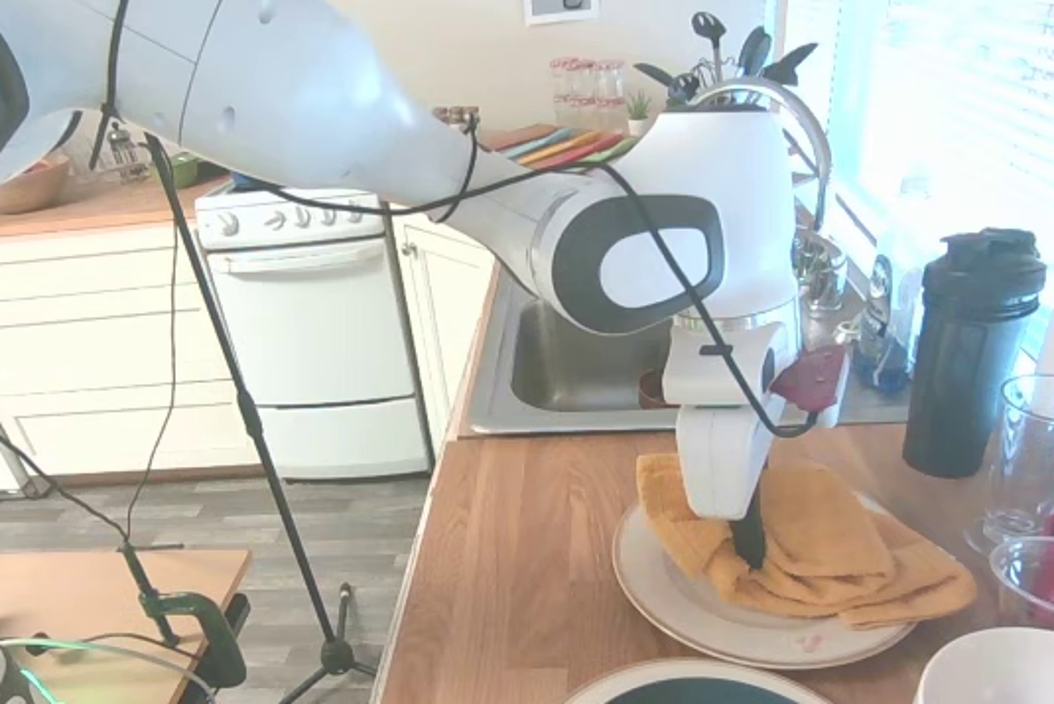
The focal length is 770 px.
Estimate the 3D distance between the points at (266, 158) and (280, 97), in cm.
3.5
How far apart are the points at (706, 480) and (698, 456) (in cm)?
1.7
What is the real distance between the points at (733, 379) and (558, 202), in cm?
16.0
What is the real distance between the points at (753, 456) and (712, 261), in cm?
14.7
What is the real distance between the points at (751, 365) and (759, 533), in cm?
17.3
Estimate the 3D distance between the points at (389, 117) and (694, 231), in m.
0.197
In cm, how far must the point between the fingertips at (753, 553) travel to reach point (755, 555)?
1.4
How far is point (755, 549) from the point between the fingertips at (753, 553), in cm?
1.9
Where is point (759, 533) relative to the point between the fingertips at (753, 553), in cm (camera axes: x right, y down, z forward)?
-0.5, -2.0, -3.0
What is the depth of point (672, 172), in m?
0.467
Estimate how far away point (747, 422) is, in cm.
49.1
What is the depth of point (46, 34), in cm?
36.3
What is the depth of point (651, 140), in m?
0.481
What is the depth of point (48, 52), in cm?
36.8
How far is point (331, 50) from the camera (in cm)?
39.1
